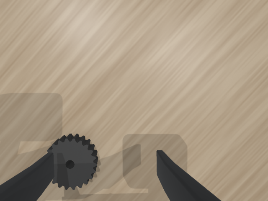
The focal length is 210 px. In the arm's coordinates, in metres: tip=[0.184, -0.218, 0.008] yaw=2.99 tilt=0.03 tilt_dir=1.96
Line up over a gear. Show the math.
Gear: pixel (80, 157)
Going straight down, the gripper lands at: (106, 148)
Gap right in the image ≈ -0.021 m
Gap up in the image ≈ -0.001 m
Image right, in the arm's axes = (cos(yaw), sin(yaw)) = (cos(2.99), sin(2.99)) = (-0.989, 0.151)
Image up, in the arm's axes = (-sin(yaw), cos(yaw)) = (-0.151, -0.989)
Move = gap right × image right + gap up × image up = -0.021 × (-0.989, 0.151) + (-0.001) × (-0.151, -0.989) = (0.021, -0.002) m
Goal = tip + move = (0.184, -0.218) + (0.021, -0.002) = (0.205, -0.220) m
Distance to move = √(0.021² + (-0.002)²) = 0.021 m
Lined up to begin with (within 0.02 m)? 0.021 ≥ 0.02, so no
